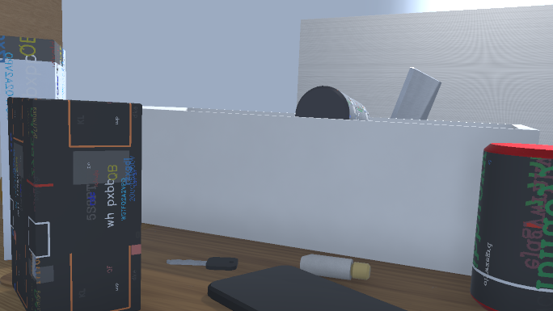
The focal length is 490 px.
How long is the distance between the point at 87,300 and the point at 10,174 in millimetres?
102

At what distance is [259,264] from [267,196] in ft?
0.263

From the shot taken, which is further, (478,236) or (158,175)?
(158,175)

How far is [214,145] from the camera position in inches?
19.02

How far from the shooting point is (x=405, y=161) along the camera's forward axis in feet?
1.331

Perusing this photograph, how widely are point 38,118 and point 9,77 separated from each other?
15.1 centimetres

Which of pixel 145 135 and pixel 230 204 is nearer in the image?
pixel 230 204

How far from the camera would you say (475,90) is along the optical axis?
1146 mm

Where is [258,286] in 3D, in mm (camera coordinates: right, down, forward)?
(-12, 88, 328)

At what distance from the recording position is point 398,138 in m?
0.407

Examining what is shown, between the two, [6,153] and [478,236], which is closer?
[478,236]

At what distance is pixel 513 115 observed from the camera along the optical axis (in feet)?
3.618

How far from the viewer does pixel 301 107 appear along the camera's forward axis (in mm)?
640

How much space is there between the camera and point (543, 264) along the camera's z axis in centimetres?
28.9

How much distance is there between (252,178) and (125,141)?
0.193 m

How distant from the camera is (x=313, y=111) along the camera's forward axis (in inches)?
24.89

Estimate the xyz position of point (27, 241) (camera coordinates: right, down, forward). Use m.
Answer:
(-0.140, 0.049, 0.284)
